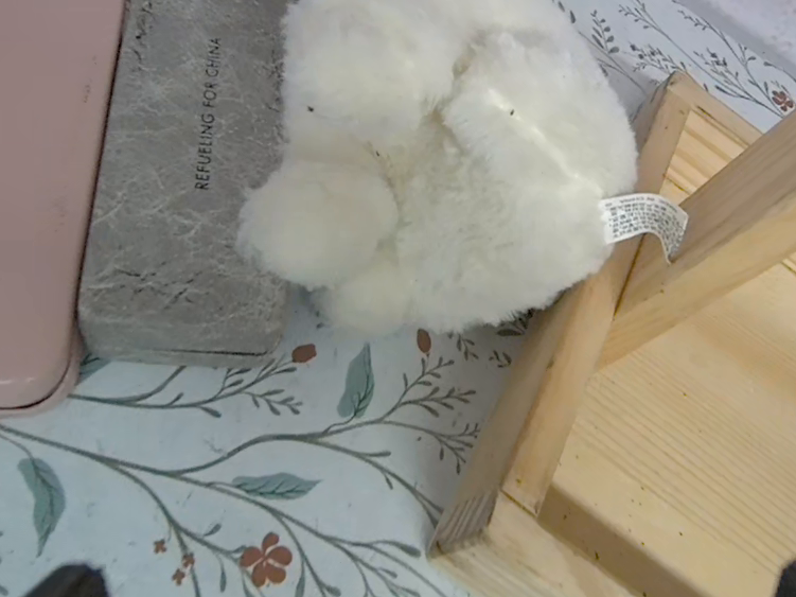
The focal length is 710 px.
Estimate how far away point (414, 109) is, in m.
0.208
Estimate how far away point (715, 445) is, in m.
0.315
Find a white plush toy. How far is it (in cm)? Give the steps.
Position in the image: (456, 126)
Endpoints: (285, 59), (600, 72)
Span in pixels = sqrt((600 - 285)^2 + (72 - 59)^2) = 315 px
True span ≈ 10.1 cm
Depth = focal length * true span / span in pixels = 710 * 10.1 / 315 = 22.8 cm
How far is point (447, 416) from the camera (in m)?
0.281
